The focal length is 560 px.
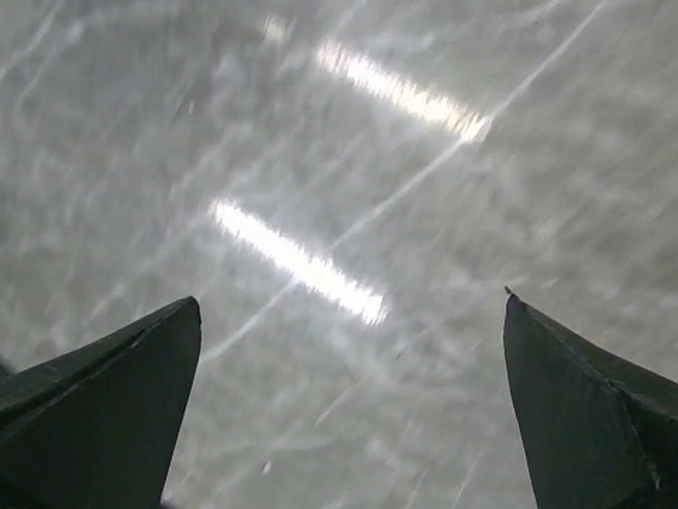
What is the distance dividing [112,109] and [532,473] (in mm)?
384

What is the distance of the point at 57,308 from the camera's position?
43.5cm

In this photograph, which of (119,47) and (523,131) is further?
(119,47)

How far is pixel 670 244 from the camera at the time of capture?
10.75 inches

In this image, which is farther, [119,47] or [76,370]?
[119,47]

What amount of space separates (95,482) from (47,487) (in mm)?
15

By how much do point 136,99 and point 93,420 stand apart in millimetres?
347

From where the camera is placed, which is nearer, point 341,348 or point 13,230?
point 341,348

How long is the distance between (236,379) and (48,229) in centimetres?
19.5

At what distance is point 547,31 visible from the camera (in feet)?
0.956

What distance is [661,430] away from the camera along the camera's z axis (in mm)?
68

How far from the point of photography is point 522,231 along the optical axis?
30.1 centimetres

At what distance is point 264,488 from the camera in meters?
0.371

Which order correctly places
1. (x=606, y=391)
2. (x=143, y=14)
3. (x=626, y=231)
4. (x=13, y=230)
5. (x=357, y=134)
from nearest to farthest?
(x=606, y=391) → (x=626, y=231) → (x=357, y=134) → (x=143, y=14) → (x=13, y=230)

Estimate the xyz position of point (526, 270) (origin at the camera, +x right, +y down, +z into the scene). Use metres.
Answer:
(0.104, 0.009, 0.301)

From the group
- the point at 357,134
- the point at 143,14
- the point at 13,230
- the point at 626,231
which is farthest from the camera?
the point at 13,230

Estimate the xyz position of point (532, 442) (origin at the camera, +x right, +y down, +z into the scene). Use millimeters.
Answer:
(44, 42, 123)

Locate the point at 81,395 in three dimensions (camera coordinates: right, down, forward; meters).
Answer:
(-0.042, 0.023, 0.092)

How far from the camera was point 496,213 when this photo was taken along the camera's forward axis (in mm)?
306

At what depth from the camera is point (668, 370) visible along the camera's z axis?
276mm

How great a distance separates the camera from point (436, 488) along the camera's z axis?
0.326 m

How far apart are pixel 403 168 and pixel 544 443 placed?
0.230 m

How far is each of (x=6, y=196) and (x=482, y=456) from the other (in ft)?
1.334
